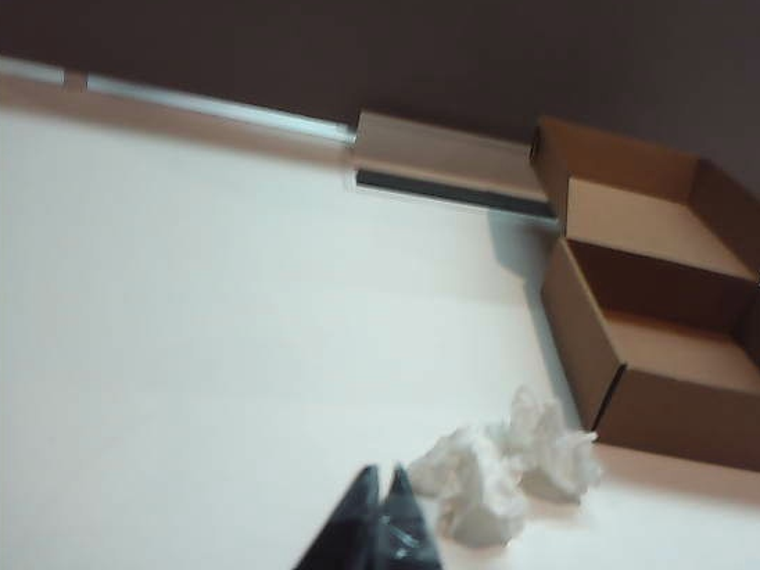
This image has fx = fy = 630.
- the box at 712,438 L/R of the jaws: right
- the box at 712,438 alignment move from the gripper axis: 18.5 cm to the right and 24.3 cm down
